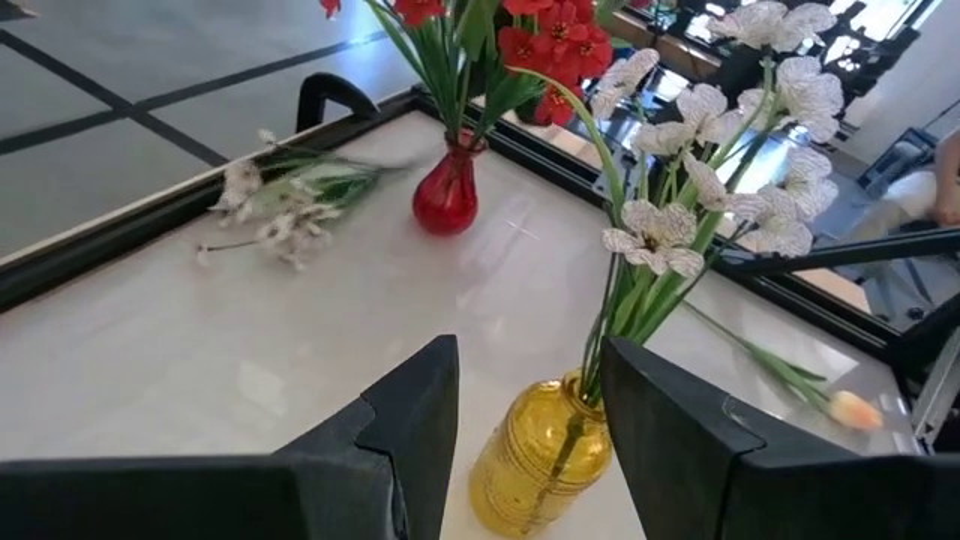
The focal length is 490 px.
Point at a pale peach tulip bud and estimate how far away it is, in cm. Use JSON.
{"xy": [855, 413], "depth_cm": 49.6}
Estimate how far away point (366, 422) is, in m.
0.067
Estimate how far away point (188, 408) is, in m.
0.311
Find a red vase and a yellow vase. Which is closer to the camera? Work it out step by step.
Red vase: at (444, 195), depth: about 48.2 cm
Yellow vase: at (548, 450), depth: about 26.4 cm
Compare the depths: 26.4 < 48.2
Answer: yellow vase
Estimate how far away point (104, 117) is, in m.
1.787
